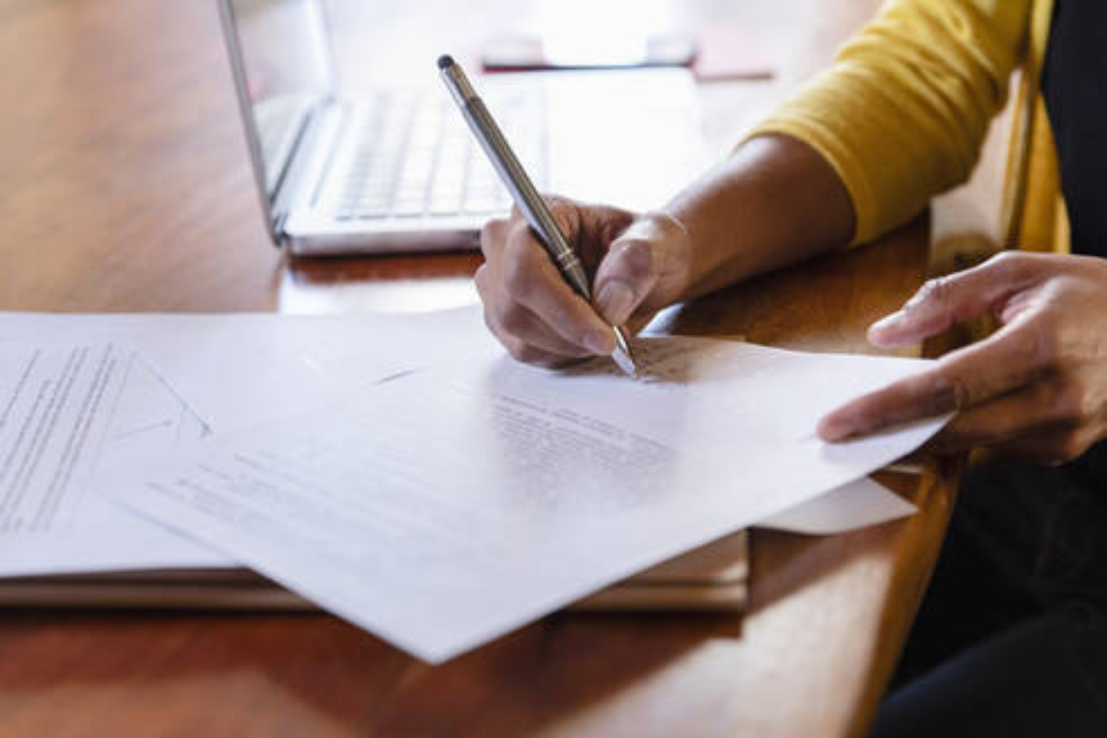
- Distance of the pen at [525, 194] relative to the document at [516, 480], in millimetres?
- approx. 133 mm
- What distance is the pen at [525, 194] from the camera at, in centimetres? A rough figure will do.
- approx. 67 cm
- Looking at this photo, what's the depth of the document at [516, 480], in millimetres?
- approx. 590 mm
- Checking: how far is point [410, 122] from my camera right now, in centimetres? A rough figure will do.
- approx. 93 cm
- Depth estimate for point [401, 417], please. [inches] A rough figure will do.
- approx. 25 in
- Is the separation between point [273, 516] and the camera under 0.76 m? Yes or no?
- yes
